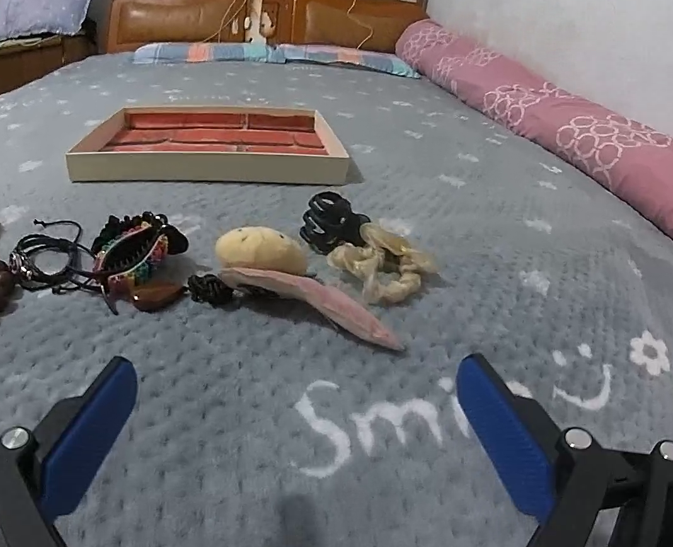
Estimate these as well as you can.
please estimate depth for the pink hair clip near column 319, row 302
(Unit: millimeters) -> 223 millimeters
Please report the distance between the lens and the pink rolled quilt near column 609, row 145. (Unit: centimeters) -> 59.0 centimeters
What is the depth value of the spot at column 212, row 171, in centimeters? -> 39.4 centimeters
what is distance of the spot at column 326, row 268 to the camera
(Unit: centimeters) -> 29.9 centimeters
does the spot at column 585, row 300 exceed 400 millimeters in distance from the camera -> no
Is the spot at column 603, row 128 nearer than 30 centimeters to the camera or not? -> no
